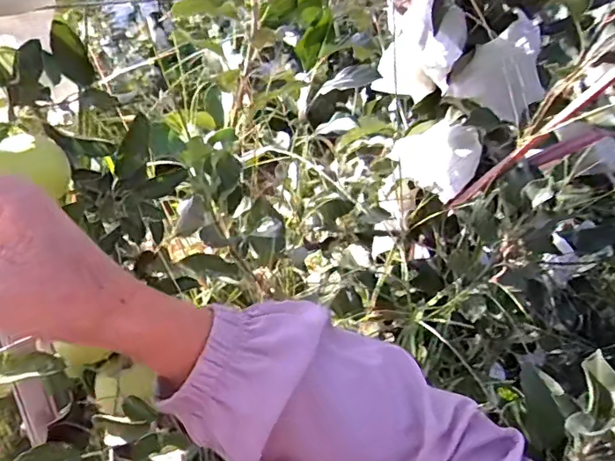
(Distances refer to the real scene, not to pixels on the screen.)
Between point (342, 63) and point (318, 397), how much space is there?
46.9 centimetres

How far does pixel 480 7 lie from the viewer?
66.4 cm

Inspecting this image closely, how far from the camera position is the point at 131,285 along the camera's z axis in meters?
0.274

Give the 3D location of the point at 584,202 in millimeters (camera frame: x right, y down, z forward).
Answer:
(670, -67, 1250)

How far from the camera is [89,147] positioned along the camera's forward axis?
0.440 meters

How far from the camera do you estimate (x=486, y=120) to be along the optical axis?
0.612m

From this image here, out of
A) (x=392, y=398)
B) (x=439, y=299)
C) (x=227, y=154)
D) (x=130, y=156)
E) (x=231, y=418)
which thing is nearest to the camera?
(x=231, y=418)

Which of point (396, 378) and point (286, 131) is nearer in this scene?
point (396, 378)

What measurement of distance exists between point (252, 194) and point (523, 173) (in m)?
0.311

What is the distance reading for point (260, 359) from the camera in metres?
0.284

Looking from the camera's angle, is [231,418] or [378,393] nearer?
[231,418]

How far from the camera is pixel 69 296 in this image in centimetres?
25.2

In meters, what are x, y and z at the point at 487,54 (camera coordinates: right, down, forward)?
(0.243, -0.236, 0.699)

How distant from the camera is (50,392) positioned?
1.719 feet

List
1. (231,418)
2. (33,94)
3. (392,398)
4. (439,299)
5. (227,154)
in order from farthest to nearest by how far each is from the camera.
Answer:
(439,299)
(227,154)
(33,94)
(392,398)
(231,418)

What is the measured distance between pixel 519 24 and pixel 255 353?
1.861 feet

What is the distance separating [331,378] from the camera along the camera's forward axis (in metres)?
0.333

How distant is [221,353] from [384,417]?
0.116 metres

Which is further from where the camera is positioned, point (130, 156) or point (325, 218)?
point (325, 218)

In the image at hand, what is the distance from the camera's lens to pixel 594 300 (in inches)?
48.24

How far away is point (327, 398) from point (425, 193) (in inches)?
18.45

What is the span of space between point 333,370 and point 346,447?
0.048 metres

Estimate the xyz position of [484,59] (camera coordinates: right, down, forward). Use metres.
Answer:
(0.241, -0.233, 0.707)
